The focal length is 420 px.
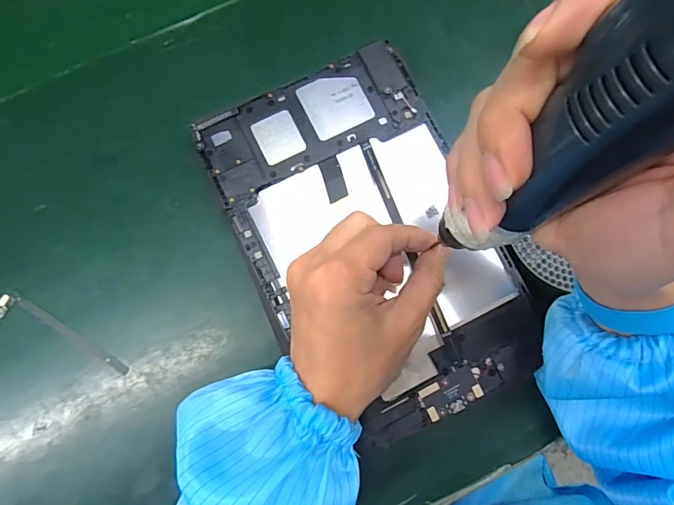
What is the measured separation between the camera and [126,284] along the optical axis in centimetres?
30.7

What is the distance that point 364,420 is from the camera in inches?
10.22

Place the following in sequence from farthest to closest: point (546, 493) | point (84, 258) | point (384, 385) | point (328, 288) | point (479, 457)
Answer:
point (546, 493) > point (84, 258) > point (479, 457) > point (384, 385) > point (328, 288)

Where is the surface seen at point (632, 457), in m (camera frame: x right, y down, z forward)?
(0.156, 0.108, 0.208)

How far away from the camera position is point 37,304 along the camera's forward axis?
0.31m

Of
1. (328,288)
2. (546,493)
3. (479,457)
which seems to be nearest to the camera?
(328,288)

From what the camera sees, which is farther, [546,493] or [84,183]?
[546,493]

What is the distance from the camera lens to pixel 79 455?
0.976 ft

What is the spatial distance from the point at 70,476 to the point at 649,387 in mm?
344

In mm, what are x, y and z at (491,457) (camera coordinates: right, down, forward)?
(104, 137, 275)

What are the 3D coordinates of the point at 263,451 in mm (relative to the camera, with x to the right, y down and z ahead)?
(-35, 96, 210)

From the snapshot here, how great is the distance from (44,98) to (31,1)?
7.9 cm

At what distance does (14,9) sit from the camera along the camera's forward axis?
34.5 cm

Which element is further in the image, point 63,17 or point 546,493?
point 546,493

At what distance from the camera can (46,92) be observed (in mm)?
331

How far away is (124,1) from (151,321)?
9.52 inches

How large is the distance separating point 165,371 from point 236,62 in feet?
0.74

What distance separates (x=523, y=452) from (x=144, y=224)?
0.30 meters

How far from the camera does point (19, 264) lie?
1.040ft

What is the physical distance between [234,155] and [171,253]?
83 mm

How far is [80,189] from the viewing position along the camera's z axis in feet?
1.05

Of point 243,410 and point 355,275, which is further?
point 243,410

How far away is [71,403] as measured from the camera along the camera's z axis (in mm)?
303
